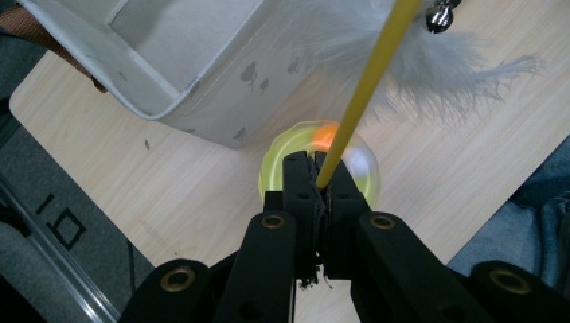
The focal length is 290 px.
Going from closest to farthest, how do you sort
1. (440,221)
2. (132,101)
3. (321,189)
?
(321,189) → (132,101) → (440,221)

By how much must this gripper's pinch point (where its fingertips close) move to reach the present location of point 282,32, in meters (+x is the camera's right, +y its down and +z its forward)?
(-0.011, -0.111, 0.120)

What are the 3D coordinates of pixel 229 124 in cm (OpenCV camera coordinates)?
(-5.6, -3.7, 29.4)

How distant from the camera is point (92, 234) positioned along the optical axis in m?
1.082

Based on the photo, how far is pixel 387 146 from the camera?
14.02 inches

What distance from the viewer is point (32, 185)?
44.41 inches

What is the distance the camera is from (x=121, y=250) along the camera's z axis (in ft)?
3.487

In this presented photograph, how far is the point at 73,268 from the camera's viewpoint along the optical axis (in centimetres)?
108.4

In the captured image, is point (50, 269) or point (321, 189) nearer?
point (321, 189)

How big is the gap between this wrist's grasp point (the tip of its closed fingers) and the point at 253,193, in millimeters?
268

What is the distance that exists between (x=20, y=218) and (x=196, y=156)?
1180 millimetres

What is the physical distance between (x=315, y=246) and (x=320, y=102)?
30.0cm

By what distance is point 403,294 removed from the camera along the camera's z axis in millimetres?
51

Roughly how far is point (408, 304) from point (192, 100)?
18.5 cm

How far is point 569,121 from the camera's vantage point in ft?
1.082

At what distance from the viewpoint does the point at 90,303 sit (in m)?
1.067

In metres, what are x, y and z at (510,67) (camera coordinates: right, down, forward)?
(0.264, -0.110, 0.339)

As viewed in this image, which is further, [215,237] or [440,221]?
[215,237]

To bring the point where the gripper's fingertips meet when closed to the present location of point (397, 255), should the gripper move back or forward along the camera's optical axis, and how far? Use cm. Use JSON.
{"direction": "back", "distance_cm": 5.2}

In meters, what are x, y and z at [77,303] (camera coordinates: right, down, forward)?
(-0.772, 0.526, 1.075)

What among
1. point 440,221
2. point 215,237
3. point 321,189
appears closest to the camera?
point 321,189

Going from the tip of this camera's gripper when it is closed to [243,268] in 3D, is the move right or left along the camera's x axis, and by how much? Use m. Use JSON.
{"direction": "left", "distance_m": 0.018}

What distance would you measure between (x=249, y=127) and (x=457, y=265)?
30.4cm

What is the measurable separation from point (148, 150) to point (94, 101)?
0.368 ft

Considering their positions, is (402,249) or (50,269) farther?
(50,269)

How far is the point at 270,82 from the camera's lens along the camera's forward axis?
289mm
